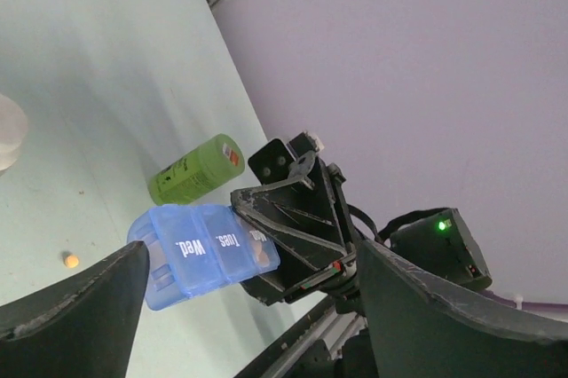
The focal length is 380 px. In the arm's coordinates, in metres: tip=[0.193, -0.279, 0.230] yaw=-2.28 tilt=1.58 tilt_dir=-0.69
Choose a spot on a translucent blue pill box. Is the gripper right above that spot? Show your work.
Translucent blue pill box: pixel (209, 252)
Where the gripper would land: (211, 272)
Error right in the picture ≈ -0.001 m
Error up in the picture ≈ 0.009 m
Picture right, in the arm's axes = (cos(yaw), sin(yaw)) = (cos(-2.28), sin(-2.28)) = (-0.651, -0.759)
Picture up, in the arm's axes = (-sin(yaw), cos(yaw)) = (0.759, -0.651)
Move = error right × picture right + error up × picture up = -0.001 × (-0.651, -0.759) + 0.009 × (0.759, -0.651) = (0.007, -0.005) m
Target = tip + move = (0.193, -0.279) + (0.007, -0.005) = (0.200, -0.284) m
Length of the move = √(0.007² + (-0.005)²) = 0.009 m
Lined up (within 0.02 m)? 0.009 < 0.02, so yes
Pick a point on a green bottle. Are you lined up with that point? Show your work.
Green bottle: pixel (212, 164)
Where the gripper would land: (211, 272)
Error right in the picture ≈ 0.087 m
Error up in the picture ≈ 0.209 m
Picture right, in the arm's axes = (cos(yaw), sin(yaw)) = (cos(-2.28), sin(-2.28)) = (-0.651, -0.759)
Picture up, in the arm's axes = (-sin(yaw), cos(yaw)) = (0.759, -0.651)
Move = error right × picture right + error up × picture up = 0.087 × (-0.651, -0.759) + 0.209 × (0.759, -0.651) = (0.102, -0.202) m
Target = tip + move = (0.193, -0.279) + (0.102, -0.202) = (0.295, -0.481) m
Length of the move = √(0.102² + (-0.202)²) = 0.226 m
Lined up (within 0.02 m)? 0.226 ≥ 0.02, so no
